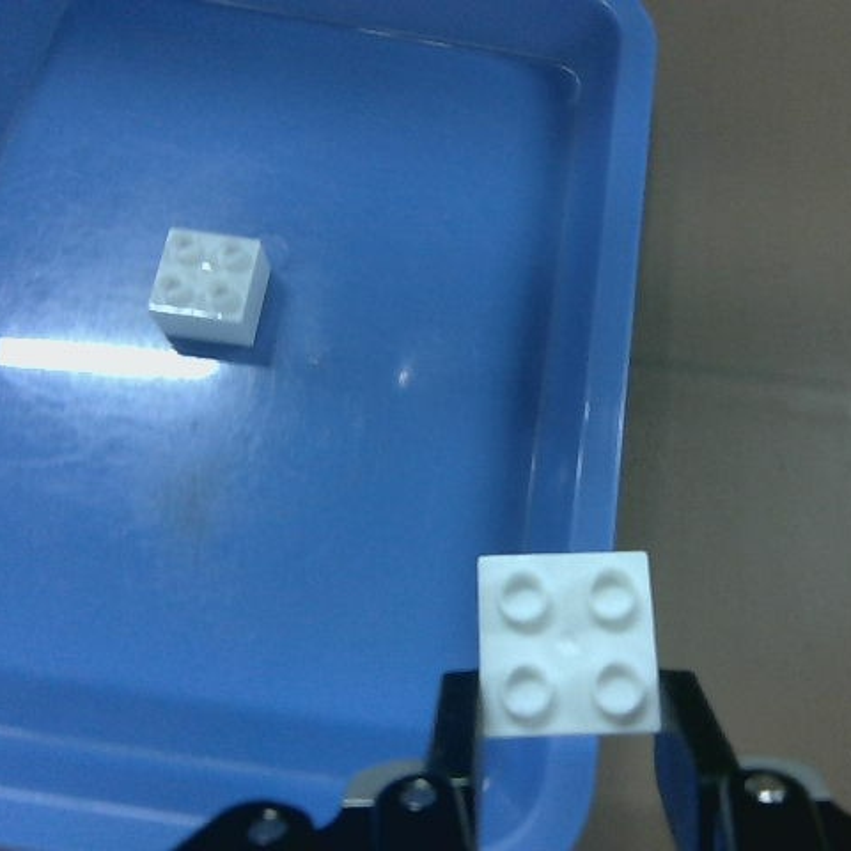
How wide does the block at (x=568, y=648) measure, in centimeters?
3.1

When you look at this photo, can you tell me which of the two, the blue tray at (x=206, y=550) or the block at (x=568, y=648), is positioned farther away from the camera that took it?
blue tray

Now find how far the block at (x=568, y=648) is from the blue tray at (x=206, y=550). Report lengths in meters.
0.162

